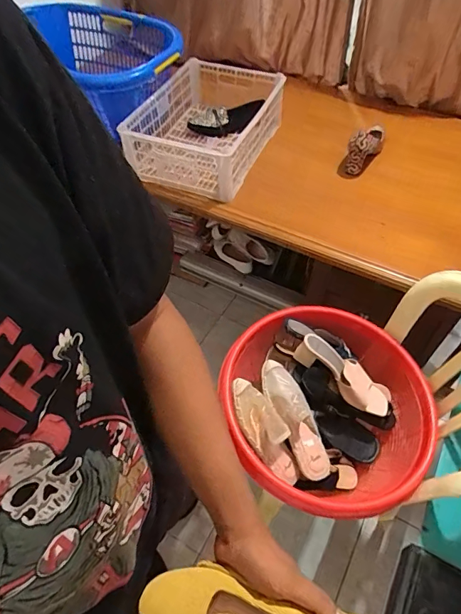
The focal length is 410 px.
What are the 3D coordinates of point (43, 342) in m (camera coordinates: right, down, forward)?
(-0.111, 0.021, 0.246)

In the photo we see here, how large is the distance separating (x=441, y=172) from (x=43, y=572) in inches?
49.15

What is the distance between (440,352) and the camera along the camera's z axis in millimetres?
1613

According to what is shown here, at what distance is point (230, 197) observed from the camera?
1.107m

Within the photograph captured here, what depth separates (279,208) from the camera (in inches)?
44.44

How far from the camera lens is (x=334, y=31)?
1.388 metres

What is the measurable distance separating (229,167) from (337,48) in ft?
2.404

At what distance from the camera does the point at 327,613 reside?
0.383 meters

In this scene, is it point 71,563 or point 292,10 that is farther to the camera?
point 292,10

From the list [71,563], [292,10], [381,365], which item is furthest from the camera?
[292,10]

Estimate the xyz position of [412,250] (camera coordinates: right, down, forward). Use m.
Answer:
(0.438, -0.136, 0.993)

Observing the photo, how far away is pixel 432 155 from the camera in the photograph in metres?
1.190

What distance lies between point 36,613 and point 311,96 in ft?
5.217

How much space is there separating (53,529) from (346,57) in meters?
1.634

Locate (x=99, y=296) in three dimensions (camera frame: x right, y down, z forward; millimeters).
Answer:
(-97, -8, 306)

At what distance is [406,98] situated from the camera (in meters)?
1.331

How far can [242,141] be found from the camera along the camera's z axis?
46.62 inches

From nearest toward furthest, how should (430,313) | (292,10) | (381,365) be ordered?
(381,365) < (430,313) < (292,10)

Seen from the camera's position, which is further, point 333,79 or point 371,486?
point 333,79

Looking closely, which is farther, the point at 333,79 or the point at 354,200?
the point at 333,79

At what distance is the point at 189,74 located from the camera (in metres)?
1.300

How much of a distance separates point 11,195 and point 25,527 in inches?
8.46

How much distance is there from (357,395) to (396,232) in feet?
1.388
